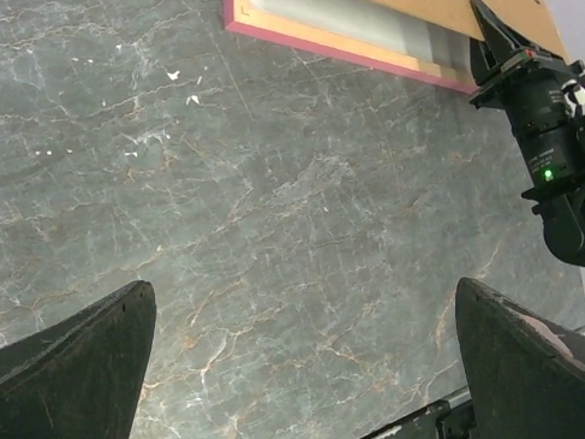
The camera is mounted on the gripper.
How far does the spot at [249, 122] lie from the point of view of this shot?
around 46.5cm
What's the straight distance from the spot at [249, 122] over to the spot at [274, 165]?
around 4.5cm
How far is the spot at [521, 48] away from the spot at [237, 239]?
around 32.0cm
Camera-to-spot at [521, 48] range?
around 48.3cm
how far away is the spot at [274, 165] from the camera in this shot
around 47.5cm
